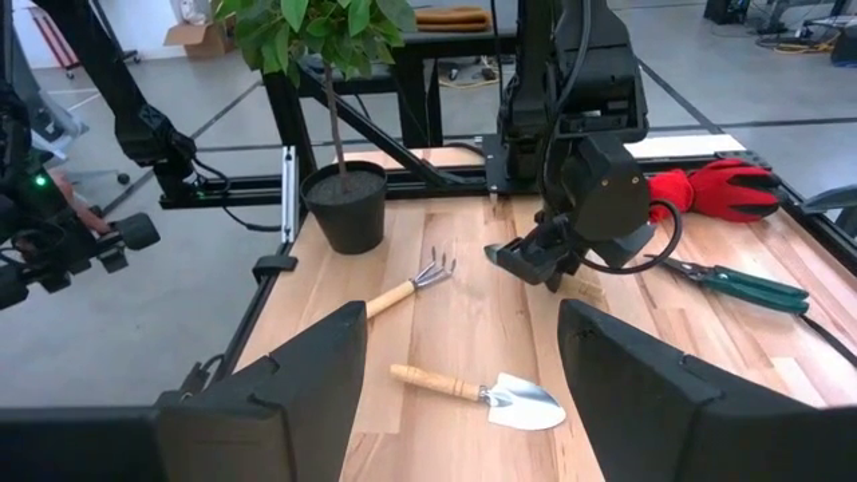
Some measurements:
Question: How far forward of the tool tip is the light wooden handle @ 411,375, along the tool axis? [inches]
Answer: 10.4

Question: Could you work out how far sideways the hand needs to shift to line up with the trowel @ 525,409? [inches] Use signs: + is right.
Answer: 3.3

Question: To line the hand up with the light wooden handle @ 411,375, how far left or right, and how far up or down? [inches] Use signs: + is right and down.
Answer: (-0.9, 8.7)

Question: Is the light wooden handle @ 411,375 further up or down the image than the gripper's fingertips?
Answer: down

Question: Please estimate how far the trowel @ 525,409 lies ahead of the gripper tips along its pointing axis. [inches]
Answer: 9.1

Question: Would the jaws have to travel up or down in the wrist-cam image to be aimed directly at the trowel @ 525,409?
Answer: down

